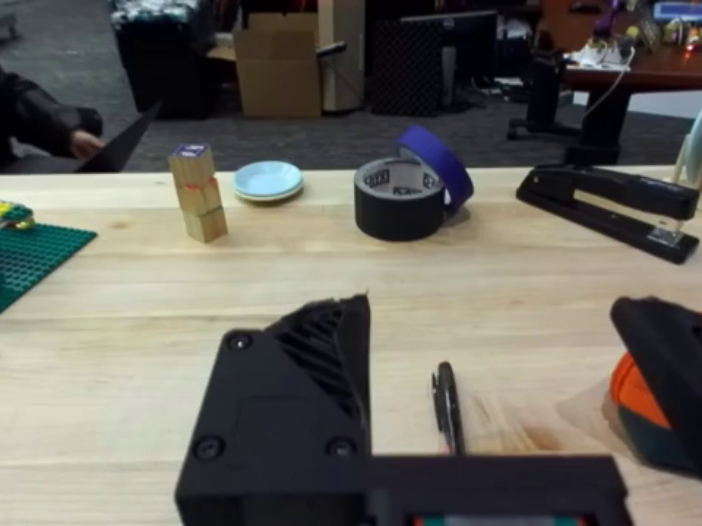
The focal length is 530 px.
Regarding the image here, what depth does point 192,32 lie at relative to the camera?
2.984 m

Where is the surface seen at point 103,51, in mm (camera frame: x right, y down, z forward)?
(-1943, -1659, 4281)

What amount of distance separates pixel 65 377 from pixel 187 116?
10.163 feet

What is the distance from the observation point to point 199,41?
10.154 feet

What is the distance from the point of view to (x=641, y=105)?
10.073 feet

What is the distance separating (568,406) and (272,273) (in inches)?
10.72

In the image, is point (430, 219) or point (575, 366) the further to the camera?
point (430, 219)

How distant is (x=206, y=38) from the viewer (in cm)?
323.2

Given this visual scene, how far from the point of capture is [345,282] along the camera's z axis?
47.8 cm

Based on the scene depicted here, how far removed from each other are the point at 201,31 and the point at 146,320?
308.9 centimetres

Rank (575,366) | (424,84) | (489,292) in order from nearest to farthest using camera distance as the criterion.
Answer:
(575,366) < (489,292) < (424,84)

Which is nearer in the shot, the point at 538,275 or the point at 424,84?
the point at 538,275

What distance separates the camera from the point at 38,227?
1.851 ft

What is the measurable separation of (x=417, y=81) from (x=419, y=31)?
0.895 feet

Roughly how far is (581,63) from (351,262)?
3.741 ft

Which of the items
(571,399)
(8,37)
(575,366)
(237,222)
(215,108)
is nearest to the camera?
(571,399)

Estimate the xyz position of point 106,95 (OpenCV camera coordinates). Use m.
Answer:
(-1.558, -1.066, 3.470)

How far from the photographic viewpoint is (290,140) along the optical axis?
2948 mm

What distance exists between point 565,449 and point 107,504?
0.916 ft

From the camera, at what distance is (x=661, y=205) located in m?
0.478

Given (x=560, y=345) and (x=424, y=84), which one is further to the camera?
(x=424, y=84)

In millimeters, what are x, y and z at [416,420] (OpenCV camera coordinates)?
(44, 105, 354)

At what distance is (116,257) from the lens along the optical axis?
0.521m
